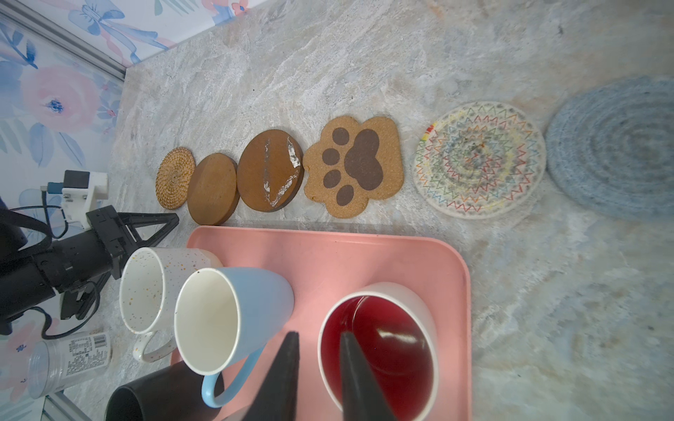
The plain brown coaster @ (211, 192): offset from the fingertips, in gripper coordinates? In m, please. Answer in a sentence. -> It's 0.178 m to the left, 0.056 m down and 0.285 m forward in the gripper's frame.
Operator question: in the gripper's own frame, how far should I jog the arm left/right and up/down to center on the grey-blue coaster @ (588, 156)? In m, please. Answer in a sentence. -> To center the grey-blue coaster @ (588, 156) on the tool axis, the gripper moves 0.214 m to the right and 0.039 m up.
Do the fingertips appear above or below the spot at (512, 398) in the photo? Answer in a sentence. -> The fingertips appear above the spot at (512, 398) in the photo.
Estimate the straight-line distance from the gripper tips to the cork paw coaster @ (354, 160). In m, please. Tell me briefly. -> 0.221 m away.
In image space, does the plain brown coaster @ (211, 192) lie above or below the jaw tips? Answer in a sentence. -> The plain brown coaster @ (211, 192) appears above the jaw tips in the shot.
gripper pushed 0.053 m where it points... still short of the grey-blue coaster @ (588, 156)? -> Yes
